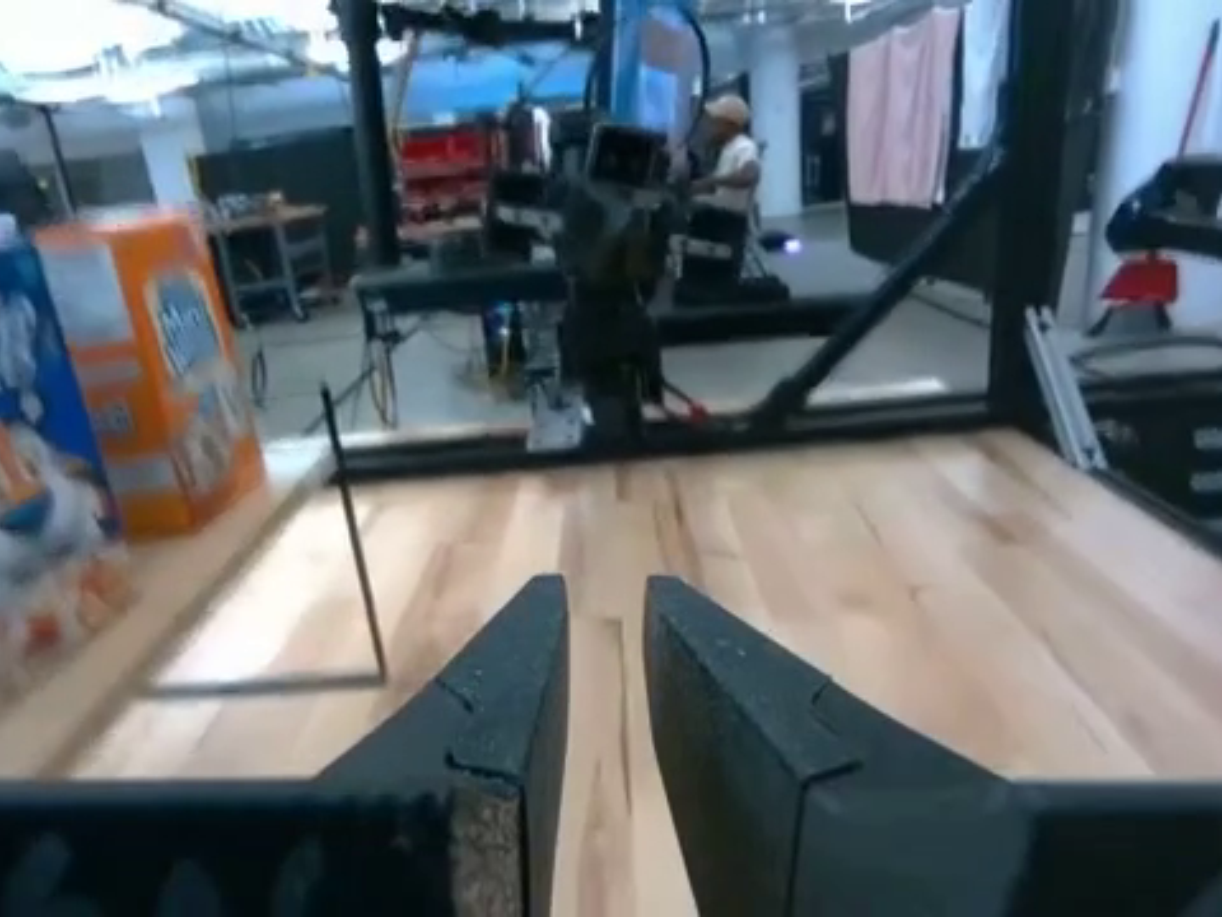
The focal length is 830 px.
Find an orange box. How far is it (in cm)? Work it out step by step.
Pixel: (148, 332)
Edge pixels: (112, 212), (203, 520)
Span in pixels = sqrt((203 - 112)^2 + (520 - 212)^2) = 321 px
Physical span: about 12.3 cm
Depth = focal length * physical span / span in pixels = 830 * 12.3 / 321 = 31.8 cm
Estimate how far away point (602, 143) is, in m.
0.60
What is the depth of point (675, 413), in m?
0.81
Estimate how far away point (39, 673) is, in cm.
23.8
